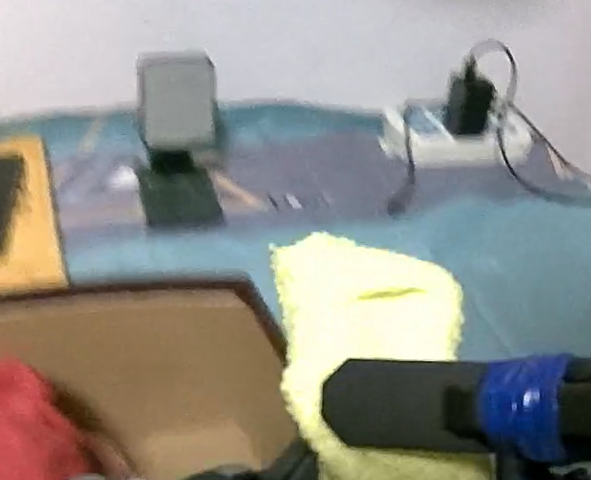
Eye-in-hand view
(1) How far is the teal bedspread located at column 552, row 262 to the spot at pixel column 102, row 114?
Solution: Approx. 480 mm.
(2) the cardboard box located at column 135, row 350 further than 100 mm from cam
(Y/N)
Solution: Y.
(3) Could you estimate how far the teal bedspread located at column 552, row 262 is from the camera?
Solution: Approx. 584 mm.
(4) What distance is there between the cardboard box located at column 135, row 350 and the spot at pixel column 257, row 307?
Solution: Approx. 75 mm.
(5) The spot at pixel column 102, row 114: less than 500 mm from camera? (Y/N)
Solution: N.
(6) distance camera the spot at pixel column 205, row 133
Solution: Approx. 590 mm.
